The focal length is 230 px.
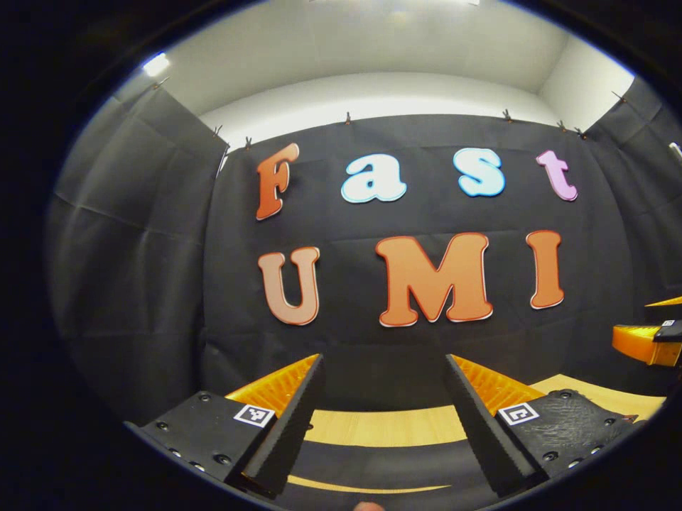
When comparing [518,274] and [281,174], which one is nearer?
[518,274]

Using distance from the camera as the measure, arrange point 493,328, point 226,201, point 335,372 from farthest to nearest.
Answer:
point 226,201
point 335,372
point 493,328

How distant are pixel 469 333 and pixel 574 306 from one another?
39.3 centimetres

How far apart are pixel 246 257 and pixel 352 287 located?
0.499 m

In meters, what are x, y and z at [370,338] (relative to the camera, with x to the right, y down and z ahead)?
(0.092, 0.322, 0.720)

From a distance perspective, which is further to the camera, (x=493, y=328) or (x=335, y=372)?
(x=335, y=372)

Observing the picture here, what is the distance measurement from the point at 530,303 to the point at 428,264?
1.192 ft

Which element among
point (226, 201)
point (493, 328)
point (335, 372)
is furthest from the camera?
point (226, 201)

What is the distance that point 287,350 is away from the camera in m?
0.833

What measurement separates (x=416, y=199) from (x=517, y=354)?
67.3 centimetres

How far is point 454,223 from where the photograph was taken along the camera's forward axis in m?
0.657

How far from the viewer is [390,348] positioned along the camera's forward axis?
68.6cm

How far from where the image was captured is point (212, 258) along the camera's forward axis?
98.6 centimetres

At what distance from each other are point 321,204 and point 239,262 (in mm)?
470

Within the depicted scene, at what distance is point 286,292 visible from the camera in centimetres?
86.7

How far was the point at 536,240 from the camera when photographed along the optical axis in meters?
0.526

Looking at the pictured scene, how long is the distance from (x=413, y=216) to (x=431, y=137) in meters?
0.399

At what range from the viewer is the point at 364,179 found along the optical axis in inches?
31.88

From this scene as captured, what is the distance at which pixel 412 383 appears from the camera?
25.20 inches

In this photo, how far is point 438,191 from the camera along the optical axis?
2.295 feet

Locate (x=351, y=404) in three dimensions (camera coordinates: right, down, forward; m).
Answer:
(0.008, 0.646, 0.695)

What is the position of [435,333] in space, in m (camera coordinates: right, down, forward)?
(0.287, 0.278, 0.623)
